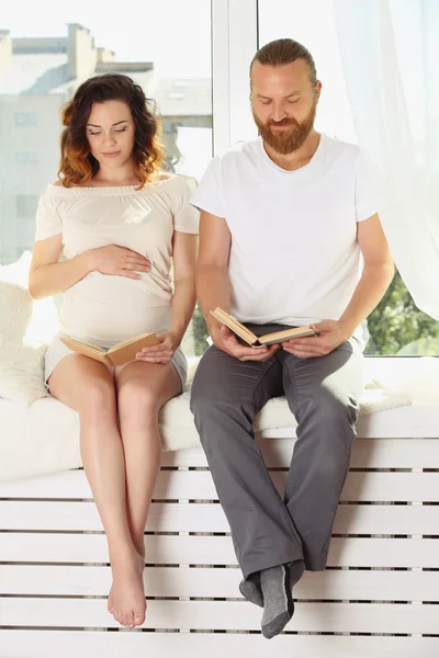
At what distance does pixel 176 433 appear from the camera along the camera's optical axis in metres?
2.13

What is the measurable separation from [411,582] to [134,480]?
0.73 meters

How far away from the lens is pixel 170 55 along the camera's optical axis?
285 cm

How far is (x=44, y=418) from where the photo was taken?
2166 mm

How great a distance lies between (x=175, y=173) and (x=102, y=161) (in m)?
0.41

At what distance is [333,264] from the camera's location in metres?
2.30

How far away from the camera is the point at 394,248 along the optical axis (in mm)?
2344

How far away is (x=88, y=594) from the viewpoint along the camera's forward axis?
2.20 meters

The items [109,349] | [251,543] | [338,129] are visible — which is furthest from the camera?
[338,129]

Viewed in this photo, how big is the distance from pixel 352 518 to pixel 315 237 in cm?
73

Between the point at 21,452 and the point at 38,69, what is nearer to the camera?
the point at 21,452

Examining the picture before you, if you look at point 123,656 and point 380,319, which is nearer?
point 123,656

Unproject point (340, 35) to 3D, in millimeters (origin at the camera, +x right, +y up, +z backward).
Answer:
(335, 812, -2398)

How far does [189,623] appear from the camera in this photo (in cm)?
217

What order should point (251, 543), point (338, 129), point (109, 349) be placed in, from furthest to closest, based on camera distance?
point (338, 129), point (109, 349), point (251, 543)

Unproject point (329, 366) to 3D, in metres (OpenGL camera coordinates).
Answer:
(0.27, -0.09, -2.09)

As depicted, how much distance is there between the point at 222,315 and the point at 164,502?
0.51 metres

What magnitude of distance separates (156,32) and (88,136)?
65 centimetres

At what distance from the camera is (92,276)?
94.0 inches

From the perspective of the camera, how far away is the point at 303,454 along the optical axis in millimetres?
1953

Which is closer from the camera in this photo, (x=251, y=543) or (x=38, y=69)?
(x=251, y=543)

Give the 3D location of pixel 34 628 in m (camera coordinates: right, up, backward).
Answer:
(-0.47, -0.77, -2.21)

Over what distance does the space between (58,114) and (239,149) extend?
0.81 m
